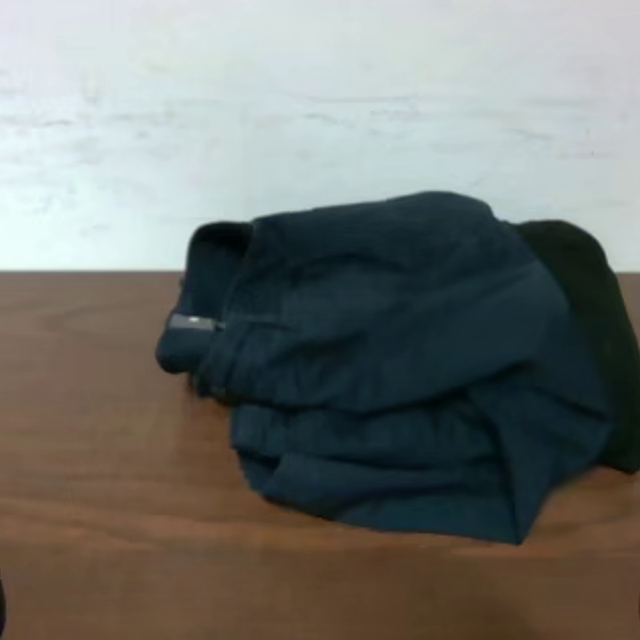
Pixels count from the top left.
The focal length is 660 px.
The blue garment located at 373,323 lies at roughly 407 millimetres from the camera.
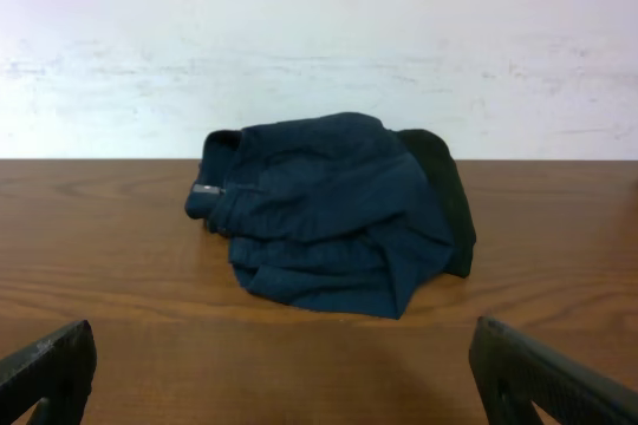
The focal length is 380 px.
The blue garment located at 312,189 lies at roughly 404 millimetres from the camera.
